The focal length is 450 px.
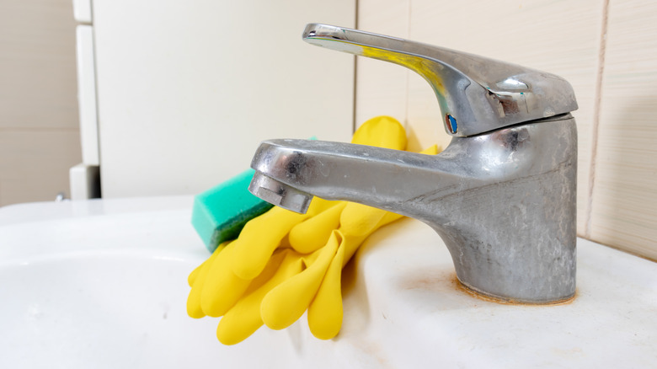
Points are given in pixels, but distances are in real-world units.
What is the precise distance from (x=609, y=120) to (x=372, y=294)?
19 cm

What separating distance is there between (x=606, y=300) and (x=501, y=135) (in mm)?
104

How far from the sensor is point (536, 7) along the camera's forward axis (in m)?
0.33

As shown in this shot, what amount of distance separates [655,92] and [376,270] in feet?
0.62

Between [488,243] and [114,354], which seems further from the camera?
[114,354]

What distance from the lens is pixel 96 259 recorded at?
433mm

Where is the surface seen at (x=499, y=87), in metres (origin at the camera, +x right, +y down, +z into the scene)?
(0.08, -0.05, 0.22)

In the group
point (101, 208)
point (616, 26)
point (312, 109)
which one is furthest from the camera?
point (312, 109)

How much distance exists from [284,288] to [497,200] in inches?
4.8

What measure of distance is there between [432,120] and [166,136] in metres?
0.38

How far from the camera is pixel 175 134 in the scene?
63 cm

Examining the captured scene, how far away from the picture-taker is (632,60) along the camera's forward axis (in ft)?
0.87

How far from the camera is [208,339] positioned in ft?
1.23

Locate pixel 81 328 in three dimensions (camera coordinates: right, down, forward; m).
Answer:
(-0.23, 0.13, 0.41)

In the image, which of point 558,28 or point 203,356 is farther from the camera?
point 203,356

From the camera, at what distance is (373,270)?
0.29m

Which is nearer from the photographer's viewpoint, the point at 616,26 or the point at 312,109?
the point at 616,26

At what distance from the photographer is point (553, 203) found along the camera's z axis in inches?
8.9

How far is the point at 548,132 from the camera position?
8.6 inches

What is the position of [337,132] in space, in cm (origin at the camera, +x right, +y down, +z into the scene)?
(1, -8, 69)

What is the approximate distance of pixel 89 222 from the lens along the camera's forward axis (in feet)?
1.61

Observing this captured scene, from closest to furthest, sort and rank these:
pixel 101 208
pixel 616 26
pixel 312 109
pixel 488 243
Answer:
pixel 488 243 → pixel 616 26 → pixel 101 208 → pixel 312 109

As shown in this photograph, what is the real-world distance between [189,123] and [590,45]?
0.50 metres
